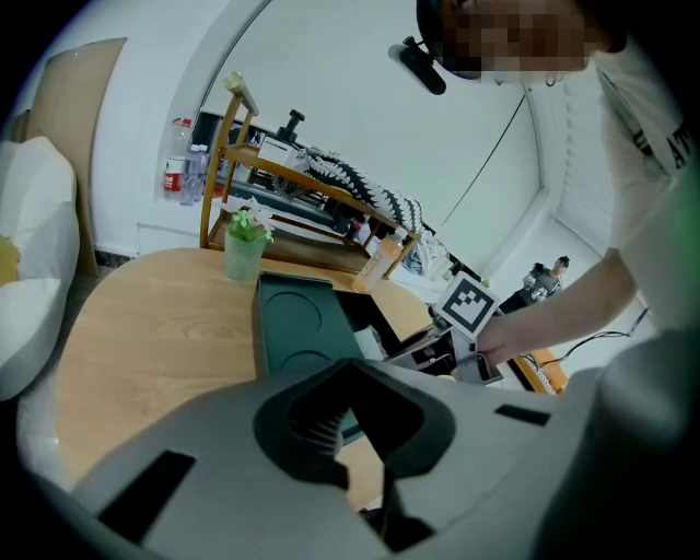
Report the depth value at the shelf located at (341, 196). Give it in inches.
15.0 inches
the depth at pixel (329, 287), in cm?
32.5 centimeters
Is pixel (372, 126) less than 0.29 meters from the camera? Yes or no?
No
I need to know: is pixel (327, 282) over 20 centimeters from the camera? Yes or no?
Yes
